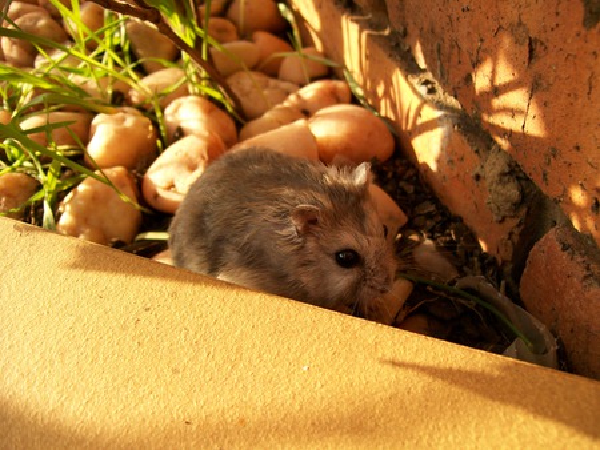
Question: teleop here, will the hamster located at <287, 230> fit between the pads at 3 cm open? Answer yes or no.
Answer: no

